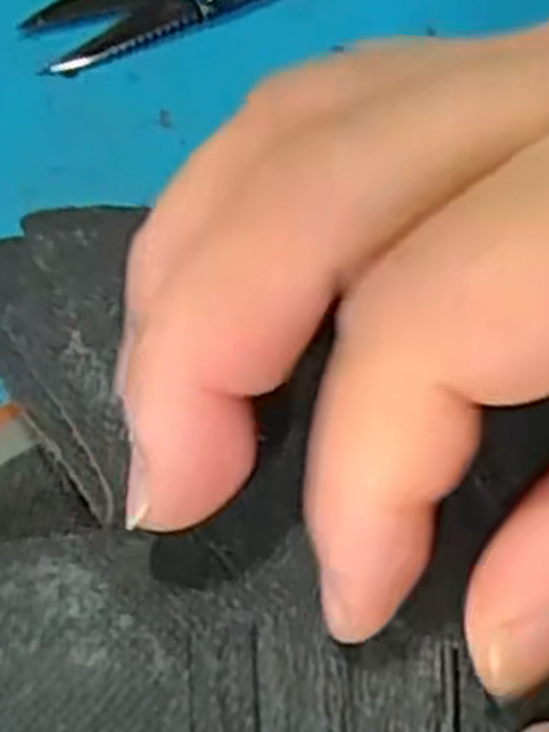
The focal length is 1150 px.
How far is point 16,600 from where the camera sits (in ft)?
0.50

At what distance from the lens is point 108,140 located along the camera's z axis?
25.0 cm

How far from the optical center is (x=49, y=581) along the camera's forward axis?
15.4cm

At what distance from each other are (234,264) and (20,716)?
0.06 metres

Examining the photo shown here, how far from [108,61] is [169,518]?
15.1 cm

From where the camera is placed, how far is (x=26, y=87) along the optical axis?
260 mm

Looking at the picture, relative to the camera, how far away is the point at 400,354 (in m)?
0.12

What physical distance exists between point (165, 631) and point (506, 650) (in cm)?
4.4

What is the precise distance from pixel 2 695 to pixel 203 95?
0.15m

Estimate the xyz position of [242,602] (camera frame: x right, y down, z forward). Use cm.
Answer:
(-0.4, 3.2, 15.2)

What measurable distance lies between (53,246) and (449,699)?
0.310ft

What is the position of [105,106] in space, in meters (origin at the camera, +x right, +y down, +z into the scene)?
(-0.038, -0.057, 0.256)

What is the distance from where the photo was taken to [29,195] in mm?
241

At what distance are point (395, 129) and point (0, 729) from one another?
0.09 m

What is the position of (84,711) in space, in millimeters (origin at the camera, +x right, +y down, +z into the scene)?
(-24, 44, 143)

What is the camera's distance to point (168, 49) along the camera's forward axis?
0.26m

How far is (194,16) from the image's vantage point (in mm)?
266

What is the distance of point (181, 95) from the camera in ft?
0.84
